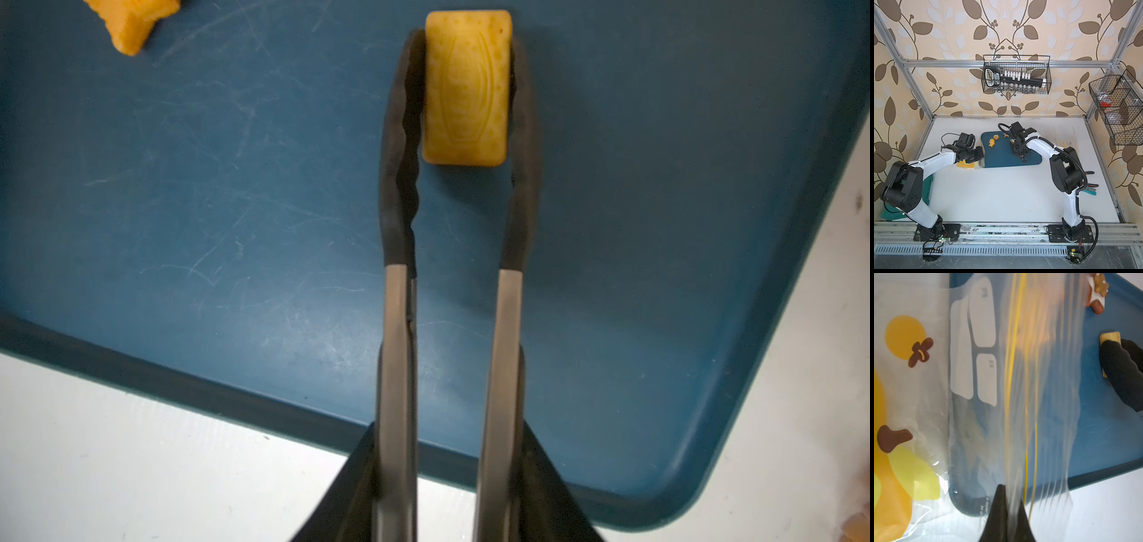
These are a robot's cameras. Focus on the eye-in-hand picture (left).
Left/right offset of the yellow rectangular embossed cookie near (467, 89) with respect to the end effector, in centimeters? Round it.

1 centimetre to the right

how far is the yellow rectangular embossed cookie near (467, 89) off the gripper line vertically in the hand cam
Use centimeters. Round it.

9 centimetres up

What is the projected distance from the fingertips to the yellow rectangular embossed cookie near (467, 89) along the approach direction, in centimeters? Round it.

7 centimetres

